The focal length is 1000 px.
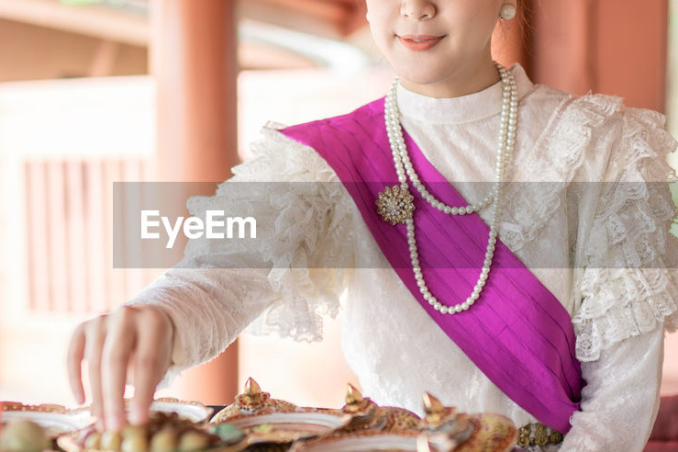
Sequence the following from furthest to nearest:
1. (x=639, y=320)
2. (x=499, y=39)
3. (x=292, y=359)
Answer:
(x=292, y=359), (x=499, y=39), (x=639, y=320)

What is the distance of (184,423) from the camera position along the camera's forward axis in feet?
2.89

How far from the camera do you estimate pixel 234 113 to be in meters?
3.08

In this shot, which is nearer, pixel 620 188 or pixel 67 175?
pixel 620 188

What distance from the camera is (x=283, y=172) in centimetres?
129

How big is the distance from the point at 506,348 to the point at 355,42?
19.8 feet

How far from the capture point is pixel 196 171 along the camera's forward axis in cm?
298

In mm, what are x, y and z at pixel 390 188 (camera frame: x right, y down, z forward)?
(67, -49, 1314)

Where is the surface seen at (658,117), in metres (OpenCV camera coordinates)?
(0.43, -0.15, 1.38)

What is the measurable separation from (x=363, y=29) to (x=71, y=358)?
243 inches

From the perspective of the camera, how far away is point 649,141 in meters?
1.32

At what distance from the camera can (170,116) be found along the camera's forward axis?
302 centimetres

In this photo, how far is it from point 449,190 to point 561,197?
141 millimetres

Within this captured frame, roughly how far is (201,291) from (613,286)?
51 centimetres

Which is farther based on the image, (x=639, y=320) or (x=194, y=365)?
(x=639, y=320)

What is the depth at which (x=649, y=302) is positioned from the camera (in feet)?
4.06

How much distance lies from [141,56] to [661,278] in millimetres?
8273

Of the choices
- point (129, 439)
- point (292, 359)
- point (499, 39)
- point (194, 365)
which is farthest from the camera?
point (292, 359)

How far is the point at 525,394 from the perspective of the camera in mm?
1242

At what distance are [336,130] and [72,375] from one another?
563 mm

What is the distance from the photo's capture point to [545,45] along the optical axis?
235 inches

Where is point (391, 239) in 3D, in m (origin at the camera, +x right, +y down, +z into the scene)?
(0.07, 0.02, 1.31)

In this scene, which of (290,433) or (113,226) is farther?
(113,226)
